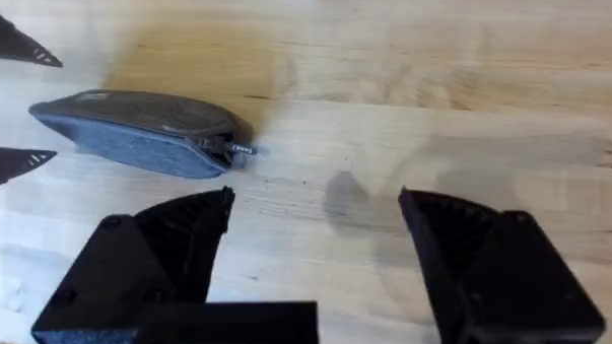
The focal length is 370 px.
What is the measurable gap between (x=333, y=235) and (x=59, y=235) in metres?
0.38

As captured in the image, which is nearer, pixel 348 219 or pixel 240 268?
pixel 348 219

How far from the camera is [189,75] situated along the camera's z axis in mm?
463

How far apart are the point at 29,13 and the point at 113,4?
141 mm

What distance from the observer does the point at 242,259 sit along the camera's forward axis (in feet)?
1.45

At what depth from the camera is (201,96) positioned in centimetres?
45.8

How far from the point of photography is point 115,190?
48.8 centimetres

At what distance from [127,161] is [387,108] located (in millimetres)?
305

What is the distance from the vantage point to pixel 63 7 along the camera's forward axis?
20.34 inches

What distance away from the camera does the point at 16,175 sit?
0.41 metres

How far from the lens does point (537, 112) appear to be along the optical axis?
362mm

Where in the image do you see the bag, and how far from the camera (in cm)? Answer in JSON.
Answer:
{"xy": [136, 132], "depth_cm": 37.9}

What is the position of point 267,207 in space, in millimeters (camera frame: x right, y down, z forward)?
(-45, 41, 433)

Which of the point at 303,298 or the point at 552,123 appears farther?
the point at 303,298

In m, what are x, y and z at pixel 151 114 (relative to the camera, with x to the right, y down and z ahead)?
(-0.163, -0.061, 0.395)

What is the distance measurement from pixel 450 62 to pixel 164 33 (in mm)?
347

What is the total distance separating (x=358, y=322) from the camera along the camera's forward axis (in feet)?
1.33

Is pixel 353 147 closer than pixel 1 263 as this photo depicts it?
Yes
